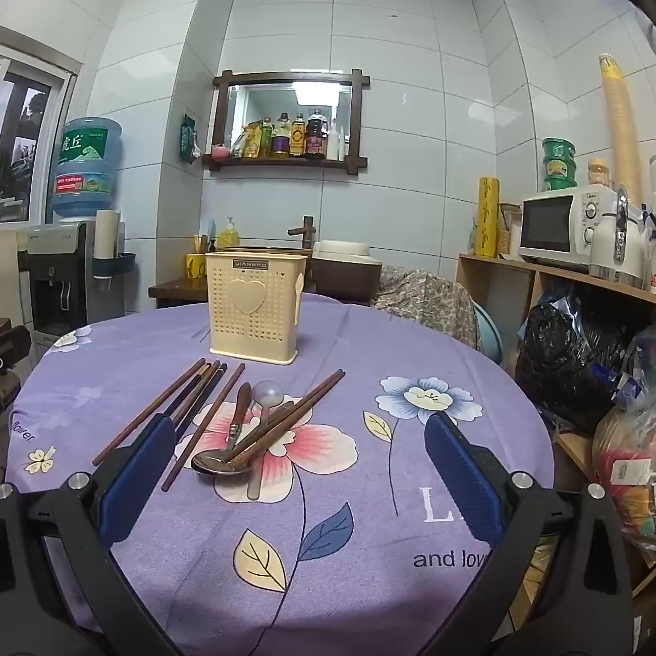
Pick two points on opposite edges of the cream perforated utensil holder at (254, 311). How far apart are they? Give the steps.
Physical size ≈ 13.4 cm
Edge pixels: (208, 301), (298, 310)
Size in the image = √((298 - 208)² + (310 - 301)²) = 90 px
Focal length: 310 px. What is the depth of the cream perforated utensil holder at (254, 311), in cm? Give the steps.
Depth = focal length · physical size / size in the image = 310 · 13.4 / 90 = 46.2 cm
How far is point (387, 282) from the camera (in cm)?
108.8
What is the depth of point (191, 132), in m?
1.056
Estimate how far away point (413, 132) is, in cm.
120.4
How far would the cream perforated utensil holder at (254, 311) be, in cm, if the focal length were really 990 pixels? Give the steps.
Depth = focal length · physical size / size in the image = 990 · 13.4 / 90 = 147.4 cm
